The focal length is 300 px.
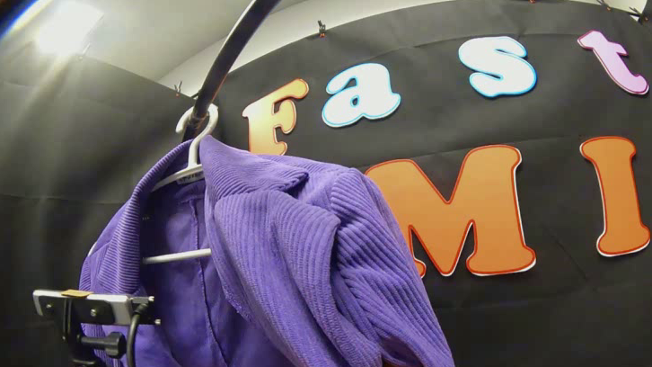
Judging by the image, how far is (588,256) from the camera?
423 mm

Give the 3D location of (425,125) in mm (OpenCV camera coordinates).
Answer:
(254, -180, 711)

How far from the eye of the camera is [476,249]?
0.560m

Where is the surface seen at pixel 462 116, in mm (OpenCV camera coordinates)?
(342, -209, 669)

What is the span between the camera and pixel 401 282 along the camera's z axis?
0.117 m

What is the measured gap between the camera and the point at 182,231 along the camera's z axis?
30.9 centimetres

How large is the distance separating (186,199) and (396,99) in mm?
656

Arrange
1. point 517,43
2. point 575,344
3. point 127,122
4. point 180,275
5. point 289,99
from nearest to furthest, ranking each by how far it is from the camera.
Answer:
1. point 180,275
2. point 575,344
3. point 517,43
4. point 289,99
5. point 127,122

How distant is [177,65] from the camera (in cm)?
231.8

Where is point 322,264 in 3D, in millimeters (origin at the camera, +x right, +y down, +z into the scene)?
(-2, 37, 111)

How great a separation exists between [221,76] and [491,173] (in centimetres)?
59.7

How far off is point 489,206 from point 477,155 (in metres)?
0.145

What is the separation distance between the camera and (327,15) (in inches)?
71.05

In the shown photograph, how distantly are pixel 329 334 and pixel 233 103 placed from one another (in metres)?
1.227

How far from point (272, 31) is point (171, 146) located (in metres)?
1.561

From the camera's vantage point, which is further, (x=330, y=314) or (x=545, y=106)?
(x=545, y=106)

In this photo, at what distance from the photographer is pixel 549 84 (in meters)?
0.572

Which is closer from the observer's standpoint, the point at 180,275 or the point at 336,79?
the point at 180,275

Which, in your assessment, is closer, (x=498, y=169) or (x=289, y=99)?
(x=498, y=169)

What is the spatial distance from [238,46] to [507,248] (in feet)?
2.095

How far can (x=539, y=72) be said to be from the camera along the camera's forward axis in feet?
1.945

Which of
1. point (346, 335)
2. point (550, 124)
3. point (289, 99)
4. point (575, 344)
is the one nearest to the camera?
point (346, 335)

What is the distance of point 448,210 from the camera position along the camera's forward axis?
617 millimetres
